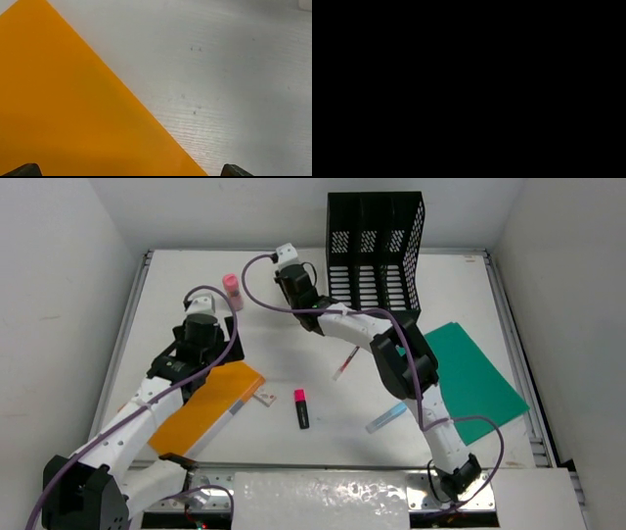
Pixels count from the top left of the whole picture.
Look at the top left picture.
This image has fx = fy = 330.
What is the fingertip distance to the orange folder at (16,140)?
The separation between the fingertips and the orange folder at (16,140) measures 15.4 centimeters.
